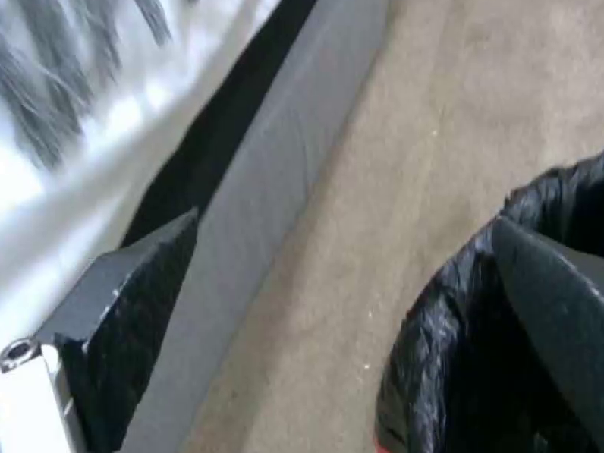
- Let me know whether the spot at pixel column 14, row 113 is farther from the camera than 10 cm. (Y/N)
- Y.
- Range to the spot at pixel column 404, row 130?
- 66.2 cm.
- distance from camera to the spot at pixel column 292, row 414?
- 46.6 cm.
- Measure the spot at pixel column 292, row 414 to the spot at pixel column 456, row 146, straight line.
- 41.6 cm.
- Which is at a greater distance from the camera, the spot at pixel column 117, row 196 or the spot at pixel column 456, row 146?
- The spot at pixel column 456, row 146.
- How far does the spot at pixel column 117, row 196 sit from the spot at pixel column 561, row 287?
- 24.5 cm.
